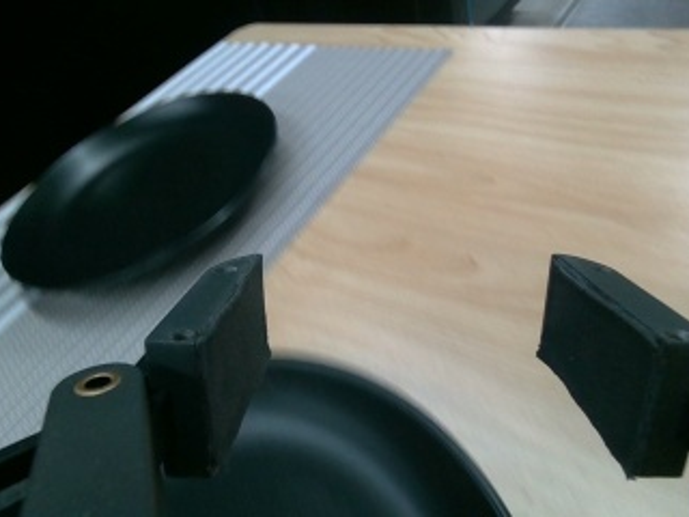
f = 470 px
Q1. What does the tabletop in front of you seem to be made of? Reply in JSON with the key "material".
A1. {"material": "wood or a wood-look laminate"}

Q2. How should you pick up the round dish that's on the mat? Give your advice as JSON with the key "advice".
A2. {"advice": "Grip it gently by the rim with one finger on each side of the edge, keep it level as you lift, and avoid dragging the mat along."}

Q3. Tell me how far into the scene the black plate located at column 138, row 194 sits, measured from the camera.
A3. 0.376 m

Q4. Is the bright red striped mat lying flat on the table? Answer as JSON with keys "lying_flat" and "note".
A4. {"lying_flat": true, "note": "The striped mat is grey and silvery white, not red."}

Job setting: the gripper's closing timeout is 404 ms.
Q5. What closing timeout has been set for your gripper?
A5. Your gripper's closing timeout is set to 404 ms.

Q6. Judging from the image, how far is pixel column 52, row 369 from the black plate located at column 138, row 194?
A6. 0.148 m

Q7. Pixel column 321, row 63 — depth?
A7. 0.443 m

